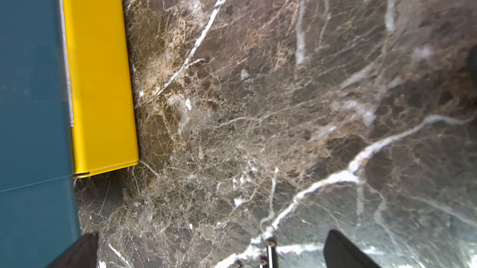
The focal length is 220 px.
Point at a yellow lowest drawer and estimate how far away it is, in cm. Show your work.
Position in the image: (102, 118)
Edge pixels: (68, 71), (128, 65)
Size in the image = √((128 − 68)² + (71 − 65)²) = 60 px
Physical size ≈ 6.9 cm
Depth = focal length × physical size / size in the image = 220 × 6.9 / 60 = 25.3 cm
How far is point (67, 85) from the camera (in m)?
0.22
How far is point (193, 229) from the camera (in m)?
0.23
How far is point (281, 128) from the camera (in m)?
0.18
